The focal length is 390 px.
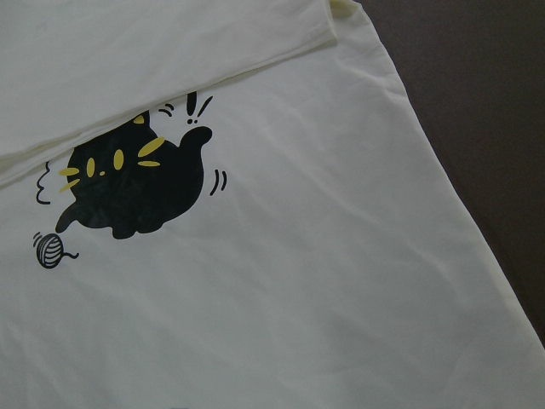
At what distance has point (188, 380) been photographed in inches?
10.95

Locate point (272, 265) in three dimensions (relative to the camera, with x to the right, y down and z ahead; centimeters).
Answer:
(-0.1, 4.4, 28.1)

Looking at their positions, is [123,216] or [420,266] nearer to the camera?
[420,266]

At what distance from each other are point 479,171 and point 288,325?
0.162 meters

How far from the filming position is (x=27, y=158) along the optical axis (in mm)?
384

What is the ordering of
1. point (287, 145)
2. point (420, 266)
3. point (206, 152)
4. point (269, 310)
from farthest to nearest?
point (206, 152)
point (287, 145)
point (269, 310)
point (420, 266)

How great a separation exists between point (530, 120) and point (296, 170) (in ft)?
0.515

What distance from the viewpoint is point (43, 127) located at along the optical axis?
0.385 metres

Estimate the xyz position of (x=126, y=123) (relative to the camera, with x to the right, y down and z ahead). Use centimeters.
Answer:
(-13.5, -7.3, 36.1)

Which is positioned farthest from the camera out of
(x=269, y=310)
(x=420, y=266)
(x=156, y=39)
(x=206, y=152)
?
(x=156, y=39)

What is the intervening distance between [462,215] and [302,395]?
0.506 ft

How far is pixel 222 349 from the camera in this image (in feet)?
0.906

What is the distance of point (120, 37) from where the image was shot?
389mm

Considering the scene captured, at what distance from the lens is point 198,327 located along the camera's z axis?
11.26 inches

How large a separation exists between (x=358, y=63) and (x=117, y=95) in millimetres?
220

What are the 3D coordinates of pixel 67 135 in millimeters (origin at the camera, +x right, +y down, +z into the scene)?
(-195, -65, 373)

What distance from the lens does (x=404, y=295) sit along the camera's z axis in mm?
249

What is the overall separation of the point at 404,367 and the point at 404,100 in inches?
7.10

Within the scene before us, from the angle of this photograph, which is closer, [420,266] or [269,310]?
[420,266]

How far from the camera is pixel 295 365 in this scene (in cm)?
25.9

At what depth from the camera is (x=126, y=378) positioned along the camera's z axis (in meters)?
0.293

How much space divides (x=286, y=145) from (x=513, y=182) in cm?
15.5

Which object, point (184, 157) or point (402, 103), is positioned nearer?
point (402, 103)
